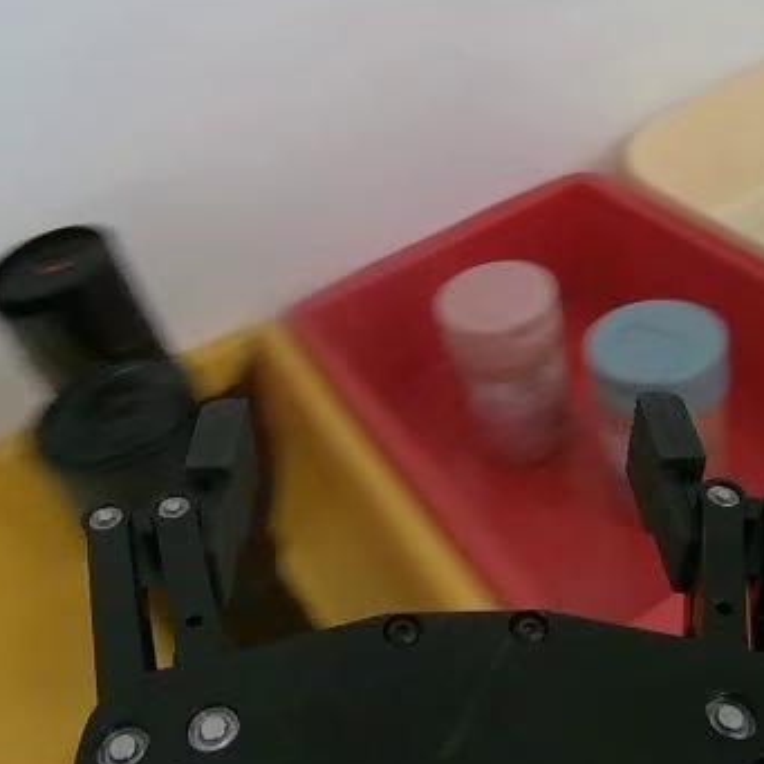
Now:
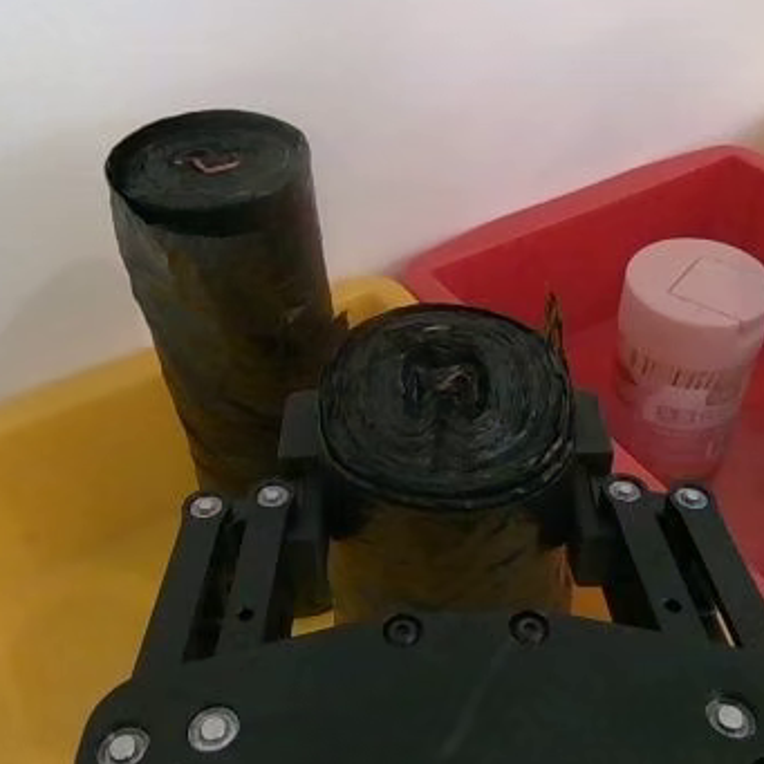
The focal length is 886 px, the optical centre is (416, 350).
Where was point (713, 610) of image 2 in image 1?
on the gripper
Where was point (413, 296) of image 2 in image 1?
[296, 335]
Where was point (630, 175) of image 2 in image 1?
[488, 212]
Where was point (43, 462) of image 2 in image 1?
[24, 487]
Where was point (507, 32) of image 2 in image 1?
[331, 124]
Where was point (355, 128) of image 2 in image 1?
[216, 216]
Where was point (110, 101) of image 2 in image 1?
[17, 229]
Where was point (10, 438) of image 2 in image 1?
out of view
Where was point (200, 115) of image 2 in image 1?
[60, 234]
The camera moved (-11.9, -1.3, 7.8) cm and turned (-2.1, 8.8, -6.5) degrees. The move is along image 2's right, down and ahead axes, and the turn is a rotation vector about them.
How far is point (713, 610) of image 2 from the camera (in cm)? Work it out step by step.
Same point in image 1: it moves with the camera, so can't triangulate
Depth ≈ 13.6 cm
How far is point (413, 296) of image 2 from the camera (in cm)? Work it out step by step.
Same point in image 1: (296, 335)
Lens distortion: small
Corrected for the turn = (296, 335) rotated by (2.1, -8.8, 6.5) degrees = (158, 280)
Shift in x = 158 - 413 = -255 px
Pixels from centre = 158 - 416 = -258 px
Depth = (focal length * move right - pixels from centre * move ahead) / shift = (886 * (-11.9) - (-258) * 7.8) / (-255) = (-10543.4 - (-2012.4)) / (-255) = -8531 / (-255) = 33.5 cm
